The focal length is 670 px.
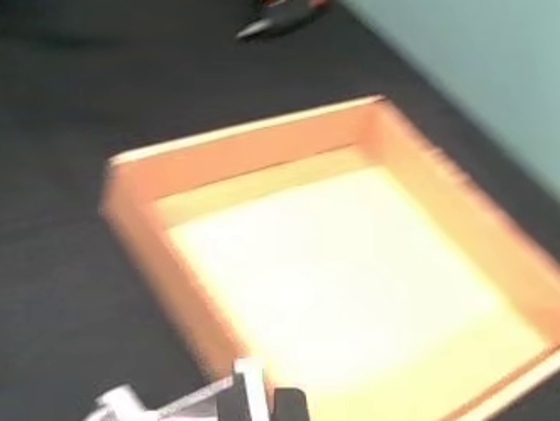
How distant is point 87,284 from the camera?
0.328 metres

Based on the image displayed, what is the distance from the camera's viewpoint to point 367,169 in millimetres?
469

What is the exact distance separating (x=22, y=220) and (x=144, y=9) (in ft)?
0.803

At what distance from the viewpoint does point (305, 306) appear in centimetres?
36.7

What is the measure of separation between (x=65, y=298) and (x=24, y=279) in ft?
0.073

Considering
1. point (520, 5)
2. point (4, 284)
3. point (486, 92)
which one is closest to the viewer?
point (4, 284)

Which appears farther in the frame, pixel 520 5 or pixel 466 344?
pixel 520 5

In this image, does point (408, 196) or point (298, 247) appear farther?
point (408, 196)

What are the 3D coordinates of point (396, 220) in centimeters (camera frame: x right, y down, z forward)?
(7.5, 0.6, 44.3)

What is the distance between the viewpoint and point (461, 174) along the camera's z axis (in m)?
0.503

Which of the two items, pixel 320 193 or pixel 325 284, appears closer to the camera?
pixel 325 284

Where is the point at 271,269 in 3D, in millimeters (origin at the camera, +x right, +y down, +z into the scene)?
(-5, 33, 376)

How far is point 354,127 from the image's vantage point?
46.7 cm

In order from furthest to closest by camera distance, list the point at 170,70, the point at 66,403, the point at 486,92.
the point at 486,92
the point at 170,70
the point at 66,403

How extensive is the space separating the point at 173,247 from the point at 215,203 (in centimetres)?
8.5

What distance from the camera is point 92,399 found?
0.952ft

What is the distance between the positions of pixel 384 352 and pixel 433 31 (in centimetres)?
64.5

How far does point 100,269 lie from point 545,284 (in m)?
0.253

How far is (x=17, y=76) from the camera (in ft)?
1.355

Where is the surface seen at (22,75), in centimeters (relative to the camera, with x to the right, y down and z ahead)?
(-16.7, -8.8, 41.6)

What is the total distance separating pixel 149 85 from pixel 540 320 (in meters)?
0.289

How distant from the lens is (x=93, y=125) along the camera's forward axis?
407 millimetres

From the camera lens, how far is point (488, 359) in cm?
38.9
